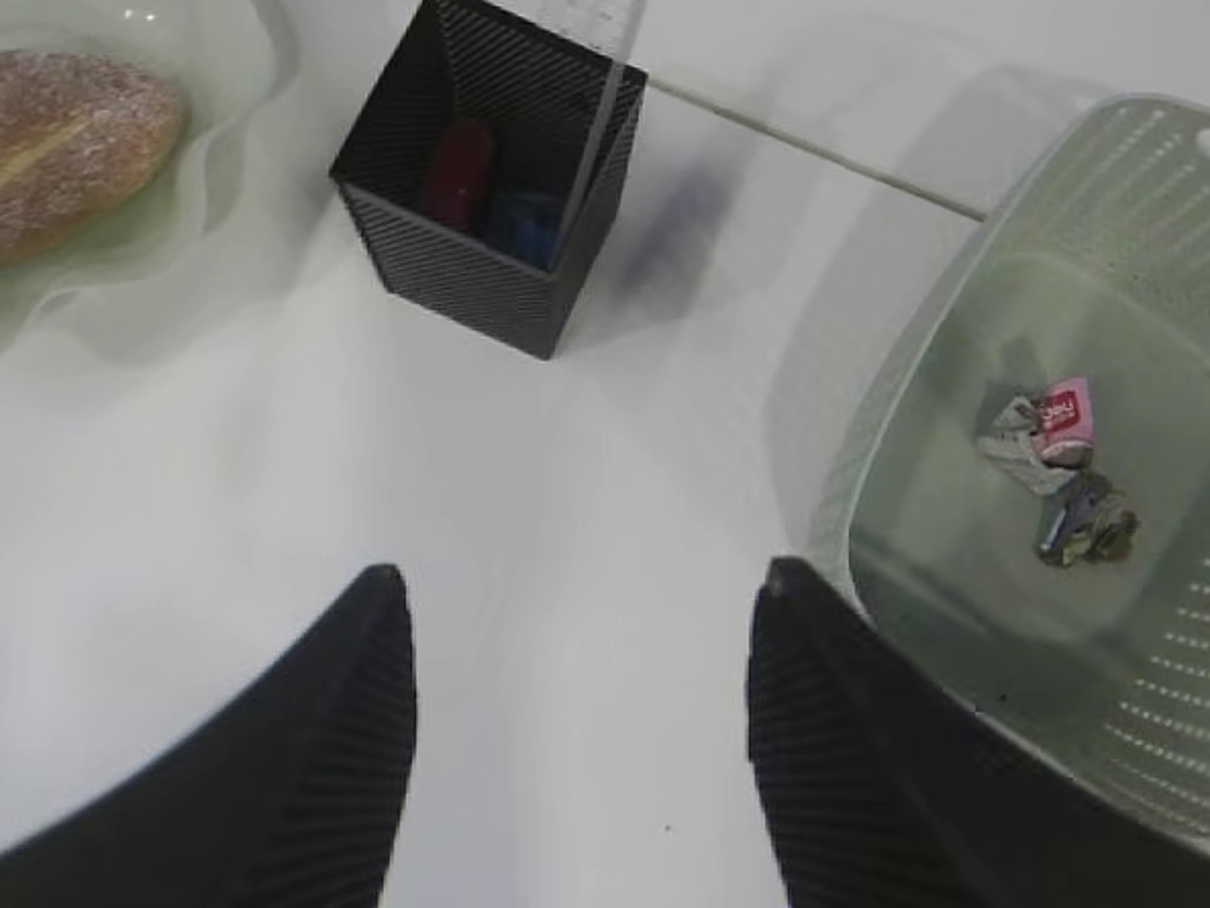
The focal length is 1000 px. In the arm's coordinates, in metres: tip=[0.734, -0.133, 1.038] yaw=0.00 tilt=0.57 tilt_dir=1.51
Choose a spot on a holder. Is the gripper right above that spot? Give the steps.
Holder: pixel (482, 194)
Where the gripper would land: (539, 547)
Gap right in the picture ≈ -0.021 m
Gap up in the picture ≈ 0.127 m
Picture right, in the arm's axes = (cos(yaw), sin(yaw)) = (cos(0.00), sin(0.00)) = (1.000, 0.000)
Picture up, in the arm's axes = (-sin(yaw), cos(yaw)) = (0.000, 1.000)
Move = gap right · picture right + gap up · picture up = -0.021 · (1.000, 0.000) + 0.127 · (0.000, 1.000) = (-0.021, 0.127) m
Target = tip + move = (0.734, -0.133) + (-0.021, 0.127) = (0.713, -0.006) m
Distance to move = √((-0.021)² + 0.127²) = 0.129 m
Lined up (within 0.02 m)? 0.129 ≥ 0.02, so no
